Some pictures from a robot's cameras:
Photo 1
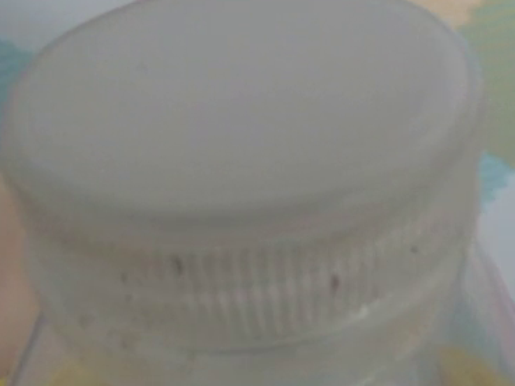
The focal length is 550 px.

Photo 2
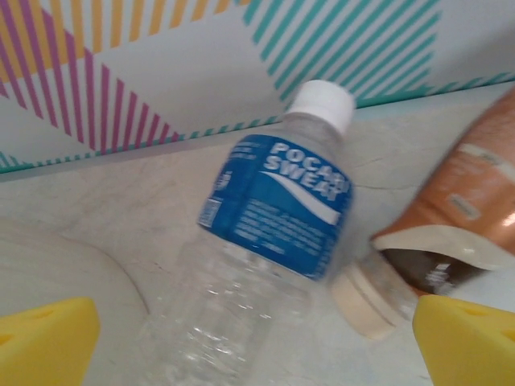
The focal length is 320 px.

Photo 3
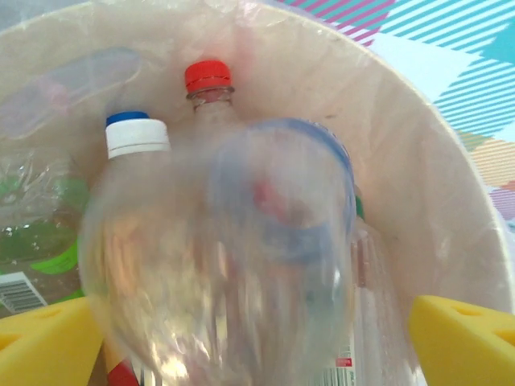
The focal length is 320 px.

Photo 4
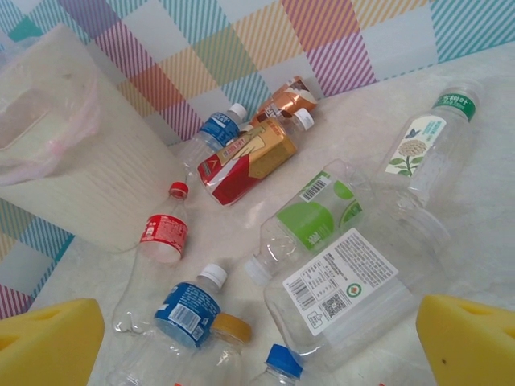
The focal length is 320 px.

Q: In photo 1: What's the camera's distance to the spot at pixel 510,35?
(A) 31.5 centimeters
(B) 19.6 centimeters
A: (A)
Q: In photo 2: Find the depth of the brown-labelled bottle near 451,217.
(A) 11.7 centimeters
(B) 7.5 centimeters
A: (A)
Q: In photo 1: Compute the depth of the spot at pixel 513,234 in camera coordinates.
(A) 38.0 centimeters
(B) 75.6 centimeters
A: (A)
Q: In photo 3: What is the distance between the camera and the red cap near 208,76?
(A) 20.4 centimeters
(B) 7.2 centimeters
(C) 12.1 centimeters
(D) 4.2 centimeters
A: (A)
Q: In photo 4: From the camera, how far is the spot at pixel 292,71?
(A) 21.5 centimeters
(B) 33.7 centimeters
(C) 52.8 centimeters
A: (C)
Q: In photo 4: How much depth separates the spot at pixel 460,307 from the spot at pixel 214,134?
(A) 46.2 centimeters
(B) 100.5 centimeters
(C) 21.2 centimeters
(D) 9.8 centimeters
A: (A)
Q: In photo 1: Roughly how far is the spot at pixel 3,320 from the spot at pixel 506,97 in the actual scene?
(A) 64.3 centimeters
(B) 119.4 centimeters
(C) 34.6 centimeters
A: (C)
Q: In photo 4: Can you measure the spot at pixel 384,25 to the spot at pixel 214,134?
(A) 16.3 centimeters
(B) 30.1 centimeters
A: (B)
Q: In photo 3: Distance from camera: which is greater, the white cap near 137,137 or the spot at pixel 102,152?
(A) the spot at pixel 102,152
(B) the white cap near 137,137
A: (A)
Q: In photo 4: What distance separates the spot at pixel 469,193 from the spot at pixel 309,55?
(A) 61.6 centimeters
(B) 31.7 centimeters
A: (B)
